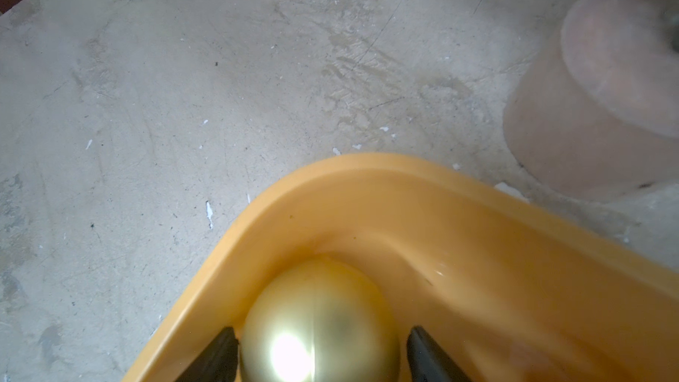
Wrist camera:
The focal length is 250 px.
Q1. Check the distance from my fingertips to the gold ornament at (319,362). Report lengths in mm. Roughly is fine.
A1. Roughly 22 mm

